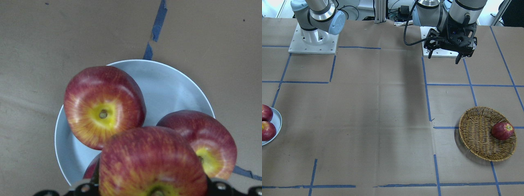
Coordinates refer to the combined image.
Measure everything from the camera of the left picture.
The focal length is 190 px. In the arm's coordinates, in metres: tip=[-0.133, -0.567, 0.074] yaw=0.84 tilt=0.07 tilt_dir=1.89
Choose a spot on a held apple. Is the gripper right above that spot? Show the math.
Held apple: pixel (152, 163)
Spot straight below the gripper: (140, 143)
Error right in the image ≈ -0.002 m
Error up in the image ≈ 0.024 m, ignoring height (the point only appears below the landing spot because of the viewpoint)
Image right, in the arm's axes = (cos(yaw), sin(yaw)) = (cos(0.84), sin(0.84)) = (0.667, 0.745)
Image up, in the arm's axes = (-sin(yaw), cos(yaw)) = (-0.745, 0.667)
Move = error right × image right + error up × image up = -0.002 × (0.667, 0.745) + 0.024 × (-0.745, 0.667) = (-0.019, 0.015) m
Goal = tip + move = (-0.133, -0.567) + (-0.019, 0.015) = (-0.152, -0.552) m
Distance to move = √((-0.019)² + 0.015²) = 0.024 m
Lined up (within 0.02 m)? 0.024 ≥ 0.02, so no
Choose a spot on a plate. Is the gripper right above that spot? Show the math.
Plate: pixel (172, 87)
Spot straight below the gripper: (140, 143)
Error right in the image ≈ 0.037 m
Error up in the image ≈ 0.068 m
Image right, in the arm's axes = (cos(yaw), sin(yaw)) = (cos(0.84), sin(0.84)) = (0.667, 0.745)
Image up, in the arm's axes = (-sin(yaw), cos(yaw)) = (-0.745, 0.667)
Move = error right × image right + error up × image up = 0.037 × (0.667, 0.745) + 0.068 × (-0.745, 0.667) = (-0.026, 0.073) m
Goal = tip + move = (-0.133, -0.567) + (-0.026, 0.073) = (-0.159, -0.494) m
Distance to move = √((-0.026)² + 0.073²) = 0.077 m
Lined up (within 0.02 m)? 0.077 ≥ 0.02, so no
